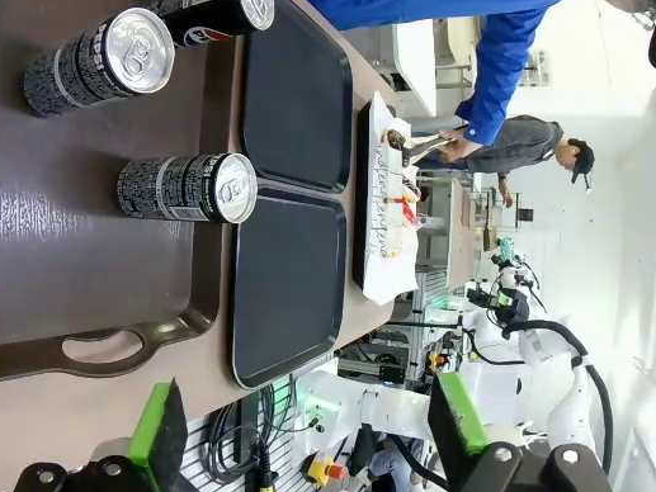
(1) I'm trying to figure out the layout here. Is the brown tray at <52, 269> on the left or the right of the can at <209, 187> in the photo?
Solution: left
(2) In terms of width, is the can at <209, 187> larger than 0.8 inches? True or false?
Solution: True
(3) Image-space vertical direction needed to move the can at <209, 187> onto the brown tray at <52, 269>: up or down?
Solution: down
